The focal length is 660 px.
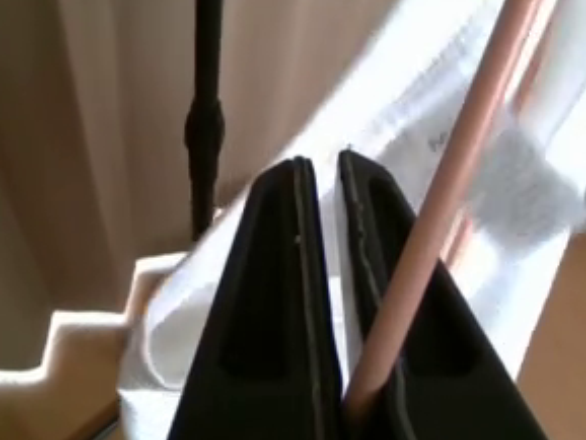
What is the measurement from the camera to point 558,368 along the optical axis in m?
1.385

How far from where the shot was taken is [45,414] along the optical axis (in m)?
1.195

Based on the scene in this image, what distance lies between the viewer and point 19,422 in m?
1.179

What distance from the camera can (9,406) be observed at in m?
1.194

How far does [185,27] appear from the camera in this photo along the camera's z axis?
0.824m

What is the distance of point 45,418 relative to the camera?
1.190 meters

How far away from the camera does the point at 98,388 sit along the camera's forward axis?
1.236 meters

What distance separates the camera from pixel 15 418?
1183 mm

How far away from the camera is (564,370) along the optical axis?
1.383 meters
